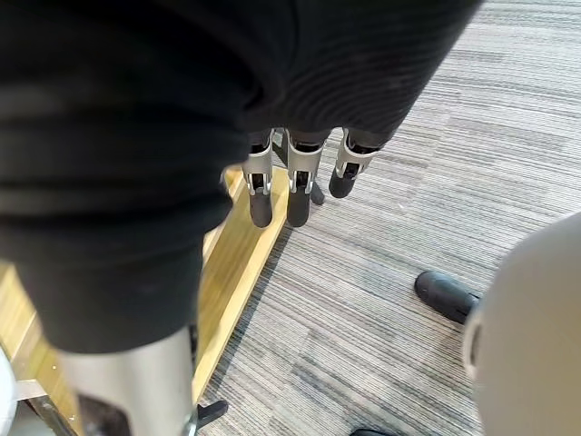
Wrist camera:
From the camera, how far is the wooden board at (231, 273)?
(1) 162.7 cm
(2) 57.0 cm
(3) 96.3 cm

2

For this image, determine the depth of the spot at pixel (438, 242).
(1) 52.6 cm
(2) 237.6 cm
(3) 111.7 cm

1

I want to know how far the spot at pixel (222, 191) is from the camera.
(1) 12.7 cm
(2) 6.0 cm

2

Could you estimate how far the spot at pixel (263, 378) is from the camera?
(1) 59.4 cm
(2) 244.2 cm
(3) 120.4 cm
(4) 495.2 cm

1

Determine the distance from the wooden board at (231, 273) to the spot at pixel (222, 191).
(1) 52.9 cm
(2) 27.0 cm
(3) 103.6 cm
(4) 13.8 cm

1

